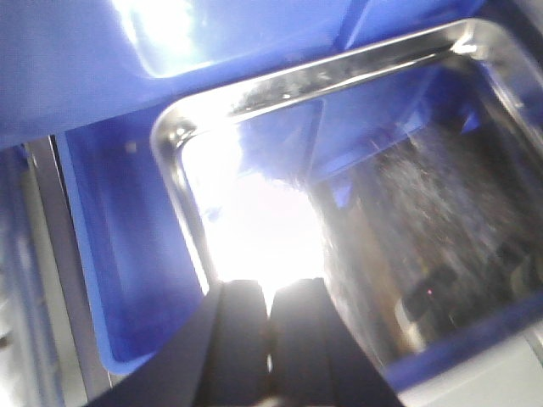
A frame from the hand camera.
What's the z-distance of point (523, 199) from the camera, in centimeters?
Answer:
29.0 cm
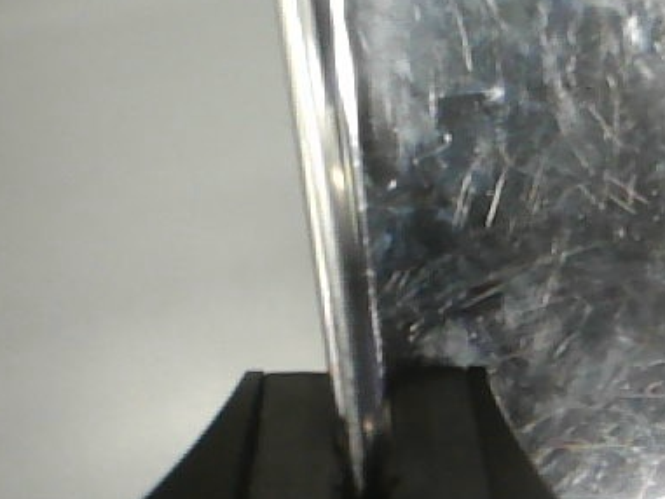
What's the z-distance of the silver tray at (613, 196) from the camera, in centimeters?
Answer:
14.4 cm
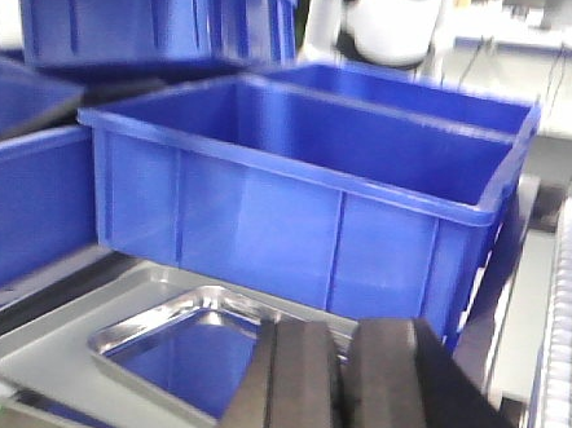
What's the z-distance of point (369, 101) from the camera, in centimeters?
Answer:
124.8 cm
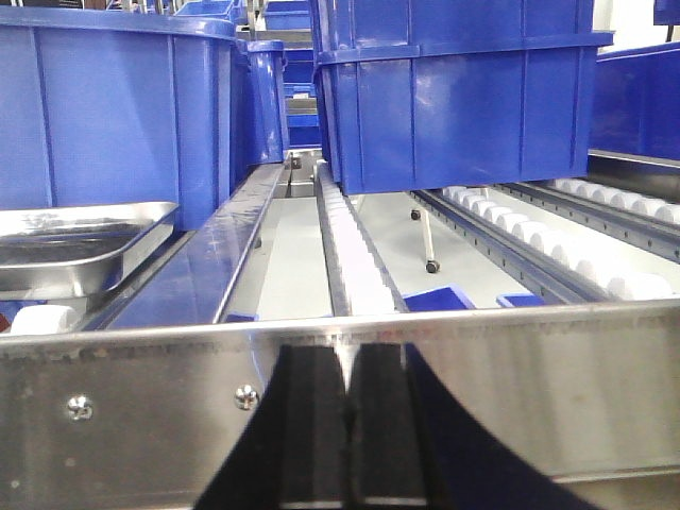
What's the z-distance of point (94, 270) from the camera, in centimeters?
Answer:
29.7 cm
